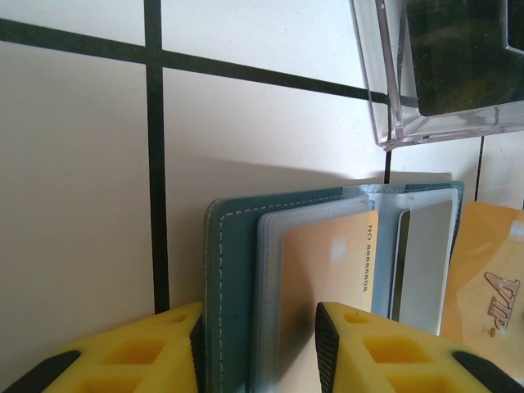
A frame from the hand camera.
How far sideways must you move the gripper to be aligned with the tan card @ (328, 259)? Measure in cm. right by 1.9
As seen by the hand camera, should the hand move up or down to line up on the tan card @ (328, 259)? up
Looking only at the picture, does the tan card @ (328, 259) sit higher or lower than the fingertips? higher
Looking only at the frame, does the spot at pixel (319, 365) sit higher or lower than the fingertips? lower
